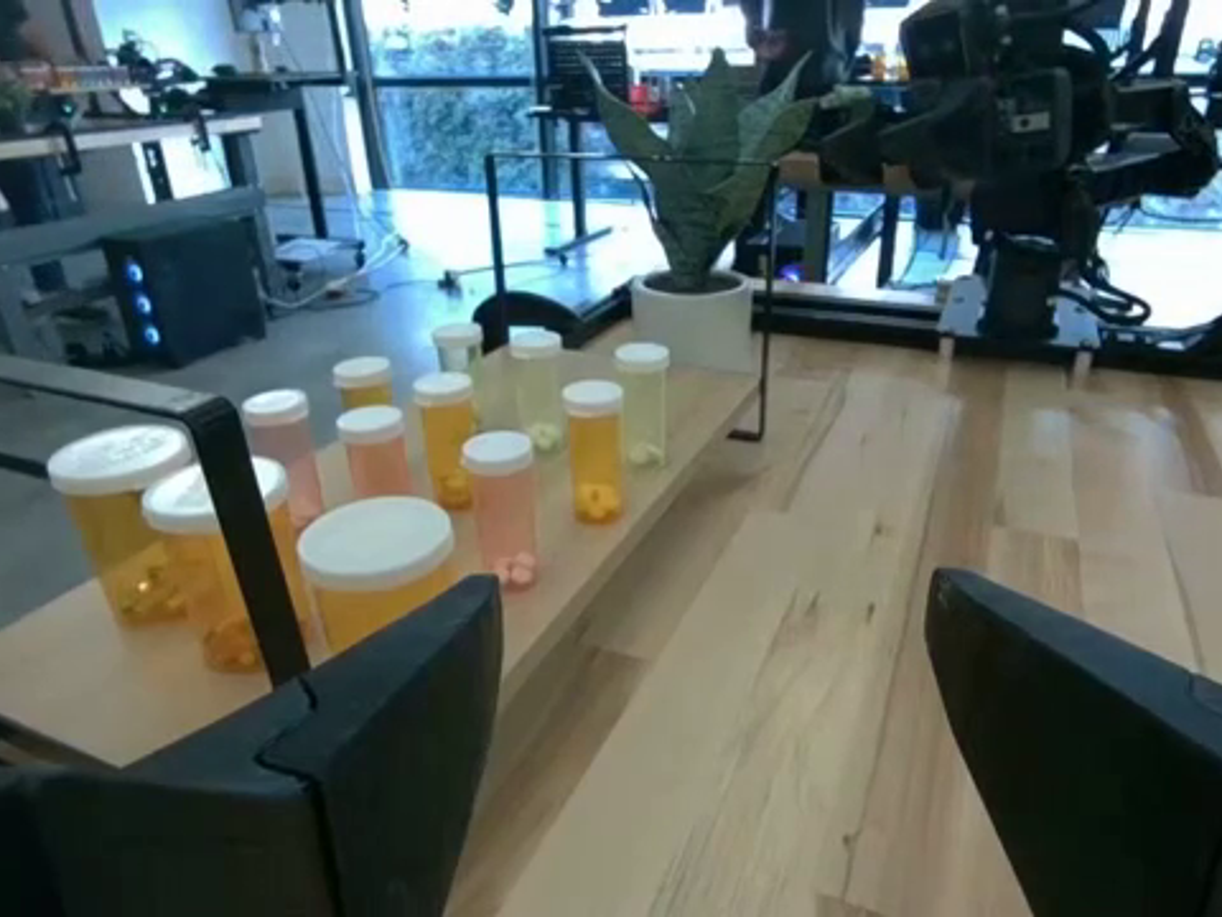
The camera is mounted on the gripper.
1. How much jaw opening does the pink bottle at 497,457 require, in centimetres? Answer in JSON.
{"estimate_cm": 2.4}
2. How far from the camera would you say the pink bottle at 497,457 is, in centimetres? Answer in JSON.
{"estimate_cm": 30.6}
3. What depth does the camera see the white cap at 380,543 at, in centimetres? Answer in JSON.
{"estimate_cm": 24.8}
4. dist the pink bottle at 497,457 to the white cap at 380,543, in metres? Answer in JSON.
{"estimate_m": 0.069}
